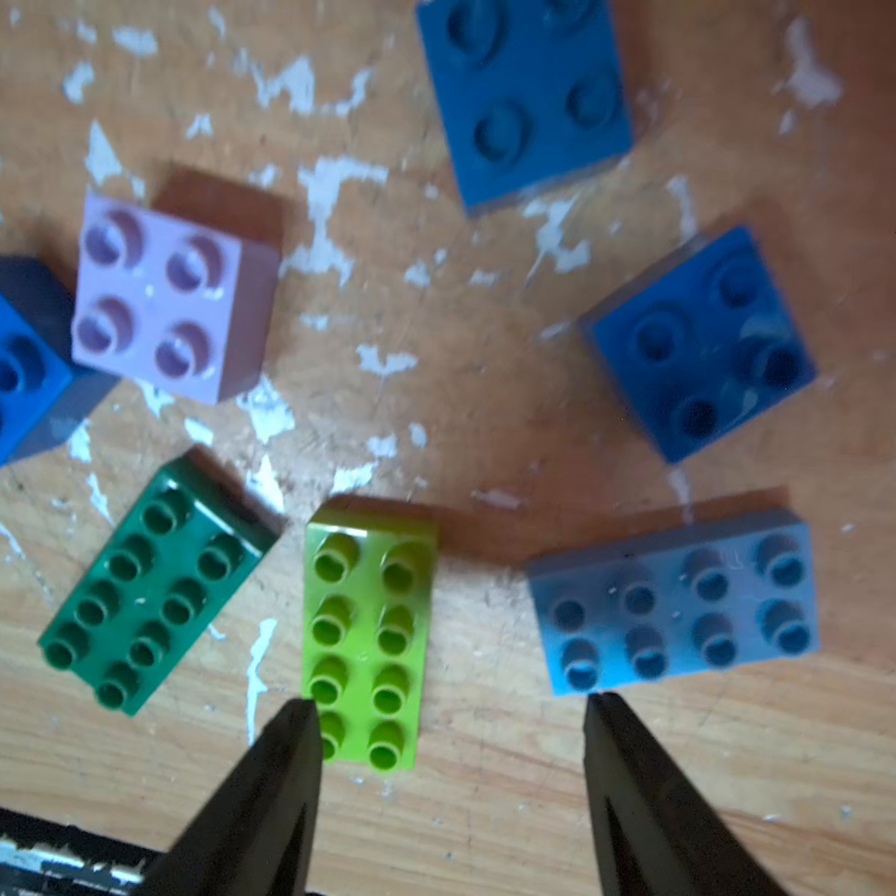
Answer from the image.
The gripper tips — how far from the light-blue plate @ (674, 612)? Tell me briefly.
About 2.3 inches.
